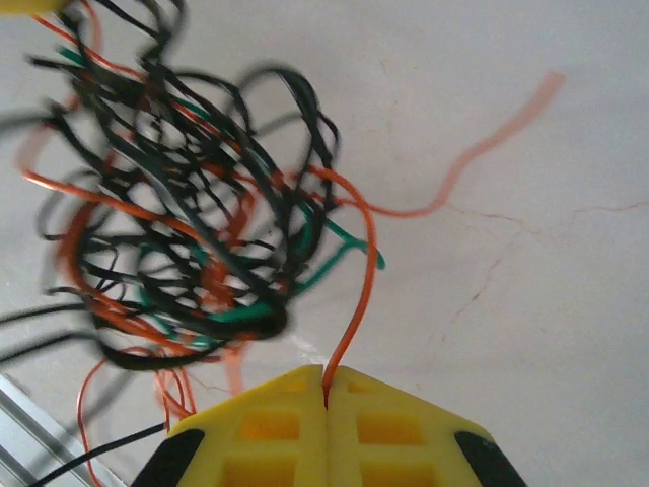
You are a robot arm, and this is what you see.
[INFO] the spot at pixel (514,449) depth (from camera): 16.8 cm.
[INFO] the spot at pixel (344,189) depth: 17.6 cm.
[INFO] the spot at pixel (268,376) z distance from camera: 19.1 cm.
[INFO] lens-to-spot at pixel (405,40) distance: 16.6 cm.
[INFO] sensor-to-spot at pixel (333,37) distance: 17.2 cm.
